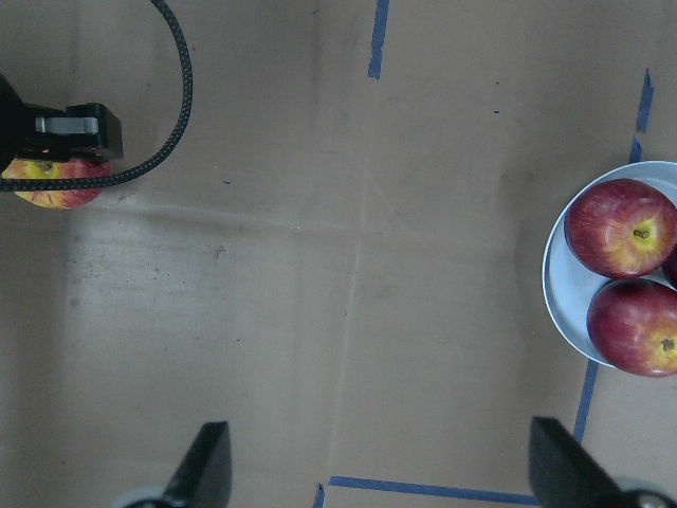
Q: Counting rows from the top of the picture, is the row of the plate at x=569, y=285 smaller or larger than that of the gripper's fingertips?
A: smaller
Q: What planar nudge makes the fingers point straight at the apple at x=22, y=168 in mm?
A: left: 247 / up: 102
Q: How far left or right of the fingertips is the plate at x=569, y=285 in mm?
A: right: 193
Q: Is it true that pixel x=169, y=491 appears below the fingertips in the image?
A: yes
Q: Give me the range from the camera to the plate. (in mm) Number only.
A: 440
